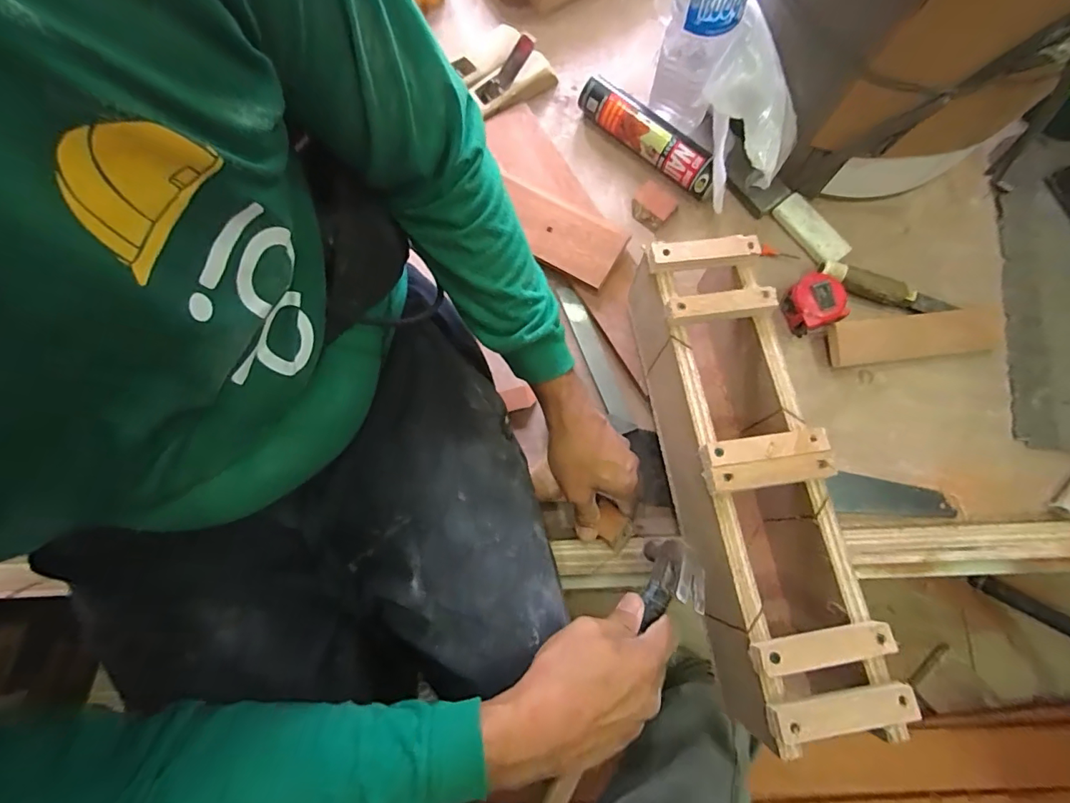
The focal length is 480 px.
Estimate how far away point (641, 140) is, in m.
0.61
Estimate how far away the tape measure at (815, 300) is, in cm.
58.3
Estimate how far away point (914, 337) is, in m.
0.57
